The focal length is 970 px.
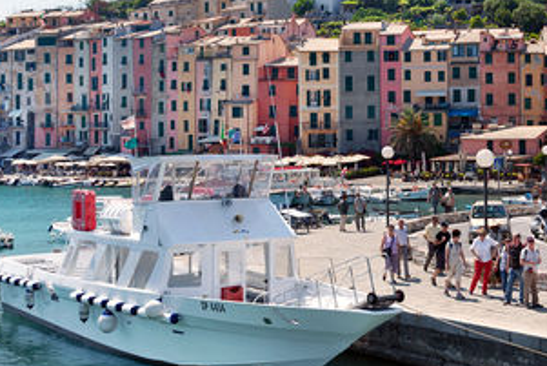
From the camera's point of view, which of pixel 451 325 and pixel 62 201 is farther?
pixel 62 201

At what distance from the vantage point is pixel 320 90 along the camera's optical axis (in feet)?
259

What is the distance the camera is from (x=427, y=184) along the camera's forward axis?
213 ft

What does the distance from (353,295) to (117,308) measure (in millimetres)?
4580

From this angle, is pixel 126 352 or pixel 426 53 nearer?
pixel 126 352

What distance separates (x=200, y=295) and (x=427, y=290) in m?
4.77

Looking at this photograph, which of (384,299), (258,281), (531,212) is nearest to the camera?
(384,299)

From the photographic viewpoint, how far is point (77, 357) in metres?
20.4

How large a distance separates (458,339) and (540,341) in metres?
1.78

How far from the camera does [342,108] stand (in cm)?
7861

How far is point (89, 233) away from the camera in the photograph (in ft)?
68.0

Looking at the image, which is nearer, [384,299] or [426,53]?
[384,299]

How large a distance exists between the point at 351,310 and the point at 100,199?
967 centimetres

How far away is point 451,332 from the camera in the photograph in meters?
16.6

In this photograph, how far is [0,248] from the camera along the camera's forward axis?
1653 inches

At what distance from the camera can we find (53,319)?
22.5 m

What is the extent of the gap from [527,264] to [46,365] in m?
9.87

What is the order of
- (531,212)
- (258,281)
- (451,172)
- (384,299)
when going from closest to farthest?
(384,299)
(258,281)
(531,212)
(451,172)

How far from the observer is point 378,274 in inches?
858

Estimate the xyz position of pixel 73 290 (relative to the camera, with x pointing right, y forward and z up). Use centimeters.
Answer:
(-421, 2100, -226)

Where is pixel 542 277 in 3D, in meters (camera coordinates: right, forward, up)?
(5.39, 19.06, -1.90)

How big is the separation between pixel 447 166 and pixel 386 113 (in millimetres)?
8819

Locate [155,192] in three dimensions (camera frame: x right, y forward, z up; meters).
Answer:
(-2.27, 18.96, -0.17)
